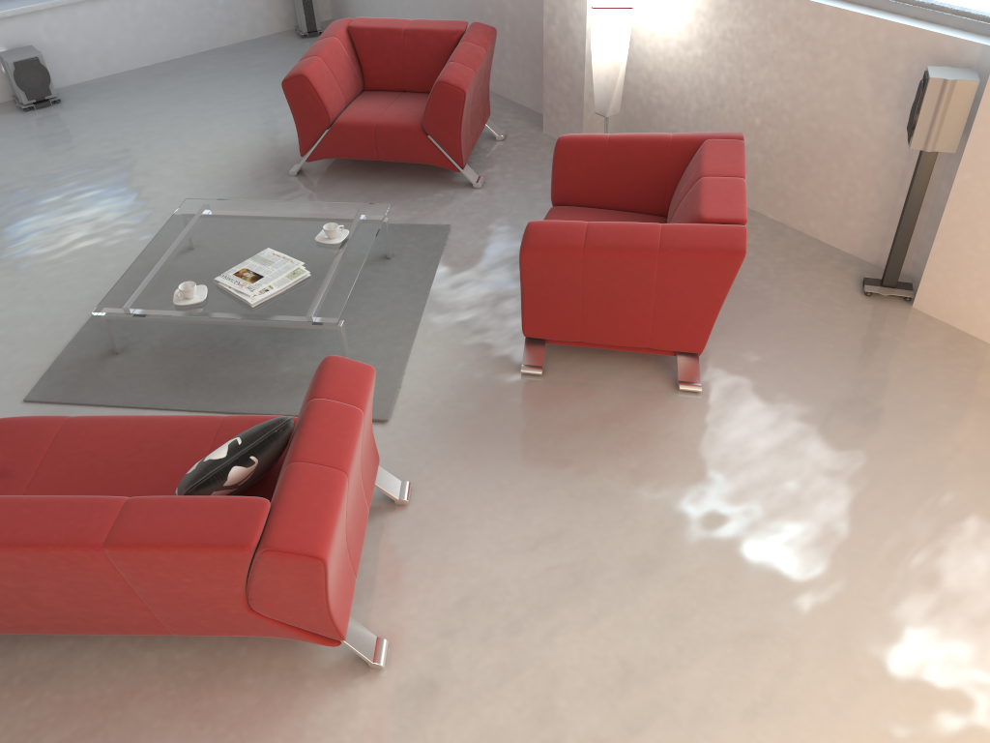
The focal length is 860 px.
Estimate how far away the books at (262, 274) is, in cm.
409.3
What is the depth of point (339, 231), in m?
4.316
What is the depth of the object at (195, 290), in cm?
396.9
